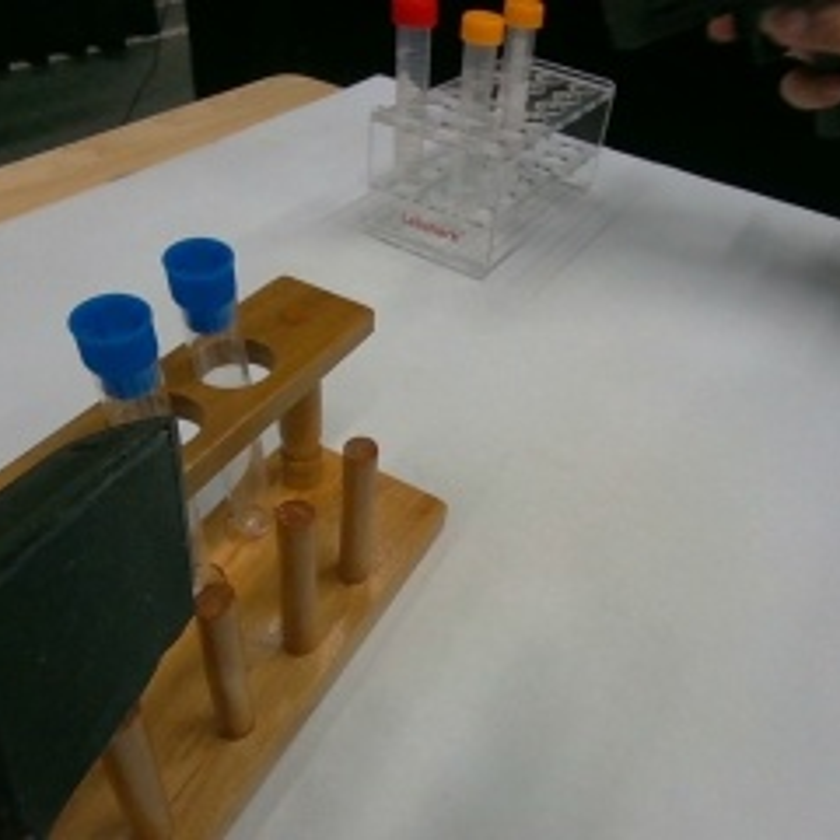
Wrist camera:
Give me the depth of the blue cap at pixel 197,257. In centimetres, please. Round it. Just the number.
18
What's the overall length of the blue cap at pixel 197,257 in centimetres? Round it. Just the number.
2
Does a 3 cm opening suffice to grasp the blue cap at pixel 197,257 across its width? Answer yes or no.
Yes
